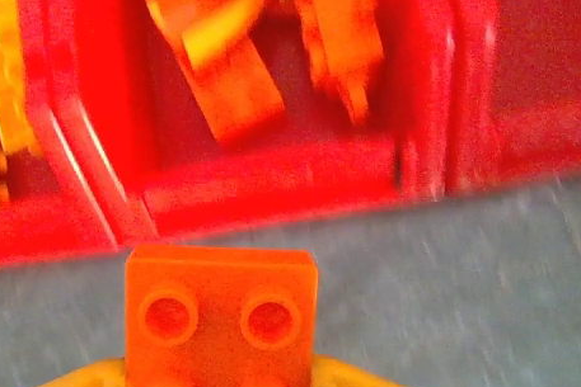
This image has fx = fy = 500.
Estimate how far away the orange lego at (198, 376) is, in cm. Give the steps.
Actual span ≈ 3.1 cm
Edges: (126, 376), (309, 376)
Apparent span = 309 − 126 = 183 px
Distance from the camera = focal length × actual span ÷ apparent span = 500 × 3.1 ÷ 183 = 8.5 cm
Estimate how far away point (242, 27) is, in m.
0.196
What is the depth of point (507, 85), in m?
0.205
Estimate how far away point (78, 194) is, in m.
0.175
